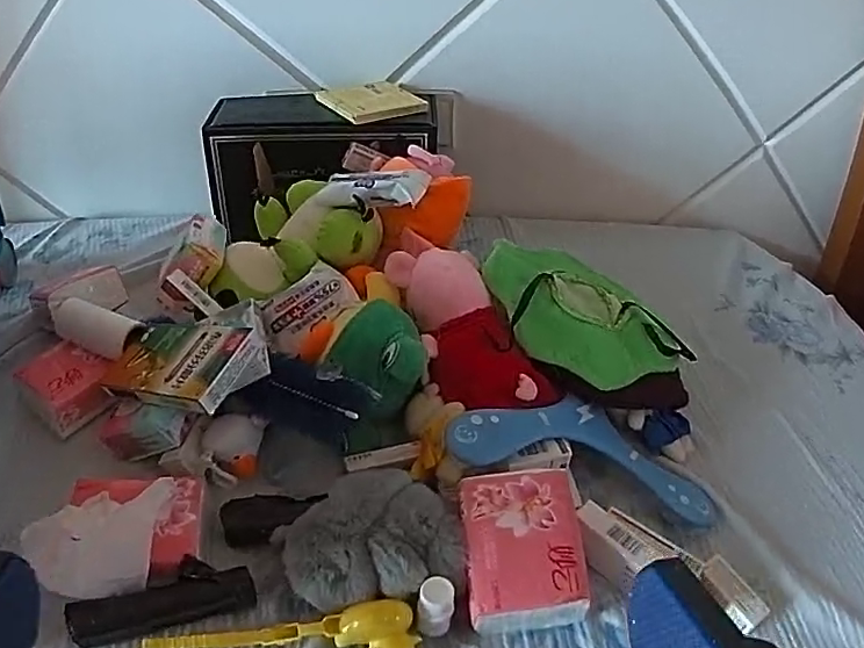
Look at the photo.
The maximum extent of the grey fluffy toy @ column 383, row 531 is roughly 13.3 centimetres.
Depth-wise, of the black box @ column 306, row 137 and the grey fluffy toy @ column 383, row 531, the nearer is the grey fluffy toy.
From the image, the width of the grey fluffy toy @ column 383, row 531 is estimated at 9.4 centimetres.
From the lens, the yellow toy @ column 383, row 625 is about 48.5 centimetres away.
